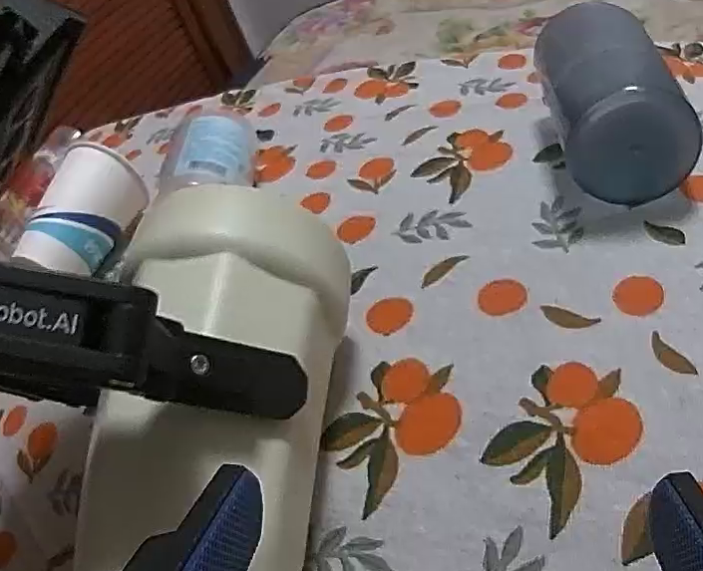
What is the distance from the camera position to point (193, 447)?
0.166 meters

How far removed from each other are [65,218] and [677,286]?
331mm

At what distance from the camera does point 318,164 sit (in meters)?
0.372

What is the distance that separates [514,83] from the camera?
0.371 m

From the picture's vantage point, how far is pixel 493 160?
31.8cm

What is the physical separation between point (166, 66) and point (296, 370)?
127.3cm

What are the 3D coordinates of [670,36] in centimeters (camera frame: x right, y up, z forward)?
(52.5, 43.7, 88.3)

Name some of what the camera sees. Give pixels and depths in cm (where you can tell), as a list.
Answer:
- white paper cup (79,210): 34.8 cm
- cream cup (209,465)
- grey-blue cup (617,121): 22.8 cm

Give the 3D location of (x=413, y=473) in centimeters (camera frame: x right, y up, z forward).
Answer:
(2.0, -6.6, 20.7)

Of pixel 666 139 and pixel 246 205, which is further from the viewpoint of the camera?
pixel 666 139

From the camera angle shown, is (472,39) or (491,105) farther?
(472,39)

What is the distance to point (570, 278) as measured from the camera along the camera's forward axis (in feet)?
0.799

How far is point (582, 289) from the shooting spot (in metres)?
0.237

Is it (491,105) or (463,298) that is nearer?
(463,298)

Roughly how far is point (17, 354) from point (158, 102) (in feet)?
4.126

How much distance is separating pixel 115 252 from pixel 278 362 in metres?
0.258

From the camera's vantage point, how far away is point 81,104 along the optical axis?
1058 millimetres

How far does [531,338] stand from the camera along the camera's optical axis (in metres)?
0.230
